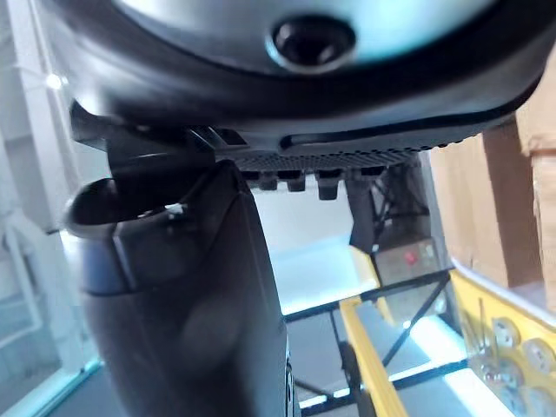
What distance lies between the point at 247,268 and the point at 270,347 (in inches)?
1.14

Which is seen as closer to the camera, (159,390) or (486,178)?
(159,390)

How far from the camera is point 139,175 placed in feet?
0.218

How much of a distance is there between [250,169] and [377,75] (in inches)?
2.31

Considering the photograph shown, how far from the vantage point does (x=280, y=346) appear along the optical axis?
0.291 ft

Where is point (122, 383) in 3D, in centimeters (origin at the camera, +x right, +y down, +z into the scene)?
(-3.5, 3.8, 5.7)

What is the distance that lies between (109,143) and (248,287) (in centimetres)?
5.2

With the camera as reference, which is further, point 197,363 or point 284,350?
point 284,350

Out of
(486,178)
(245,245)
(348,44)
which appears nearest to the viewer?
(348,44)

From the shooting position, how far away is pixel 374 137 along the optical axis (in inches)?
2.94

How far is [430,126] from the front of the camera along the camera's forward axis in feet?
0.226

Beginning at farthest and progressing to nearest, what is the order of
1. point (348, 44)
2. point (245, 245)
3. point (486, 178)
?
point (486, 178)
point (245, 245)
point (348, 44)

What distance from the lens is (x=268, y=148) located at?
8.0cm

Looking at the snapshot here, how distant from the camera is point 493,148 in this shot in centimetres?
38.6

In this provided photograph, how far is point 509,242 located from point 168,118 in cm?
51.6

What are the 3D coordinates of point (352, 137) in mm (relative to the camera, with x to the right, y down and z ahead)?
(20, -21, 75)

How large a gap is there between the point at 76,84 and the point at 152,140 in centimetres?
2.0

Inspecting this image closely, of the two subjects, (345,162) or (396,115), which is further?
(345,162)

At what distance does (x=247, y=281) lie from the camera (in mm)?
71

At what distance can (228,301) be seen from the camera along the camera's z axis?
0.207 feet

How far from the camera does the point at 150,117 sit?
62 mm

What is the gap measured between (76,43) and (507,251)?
0.541 m

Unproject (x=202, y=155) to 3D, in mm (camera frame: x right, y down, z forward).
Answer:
(-22, -15, 72)
